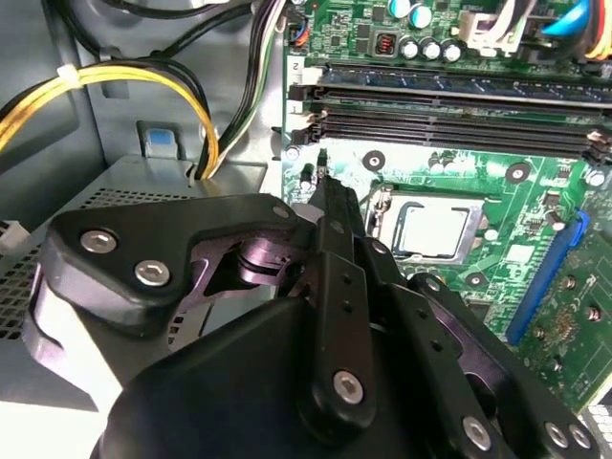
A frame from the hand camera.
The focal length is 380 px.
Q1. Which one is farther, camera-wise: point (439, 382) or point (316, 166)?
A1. point (316, 166)

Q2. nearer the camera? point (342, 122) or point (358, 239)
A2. point (358, 239)

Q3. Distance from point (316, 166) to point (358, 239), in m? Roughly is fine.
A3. 0.09 m

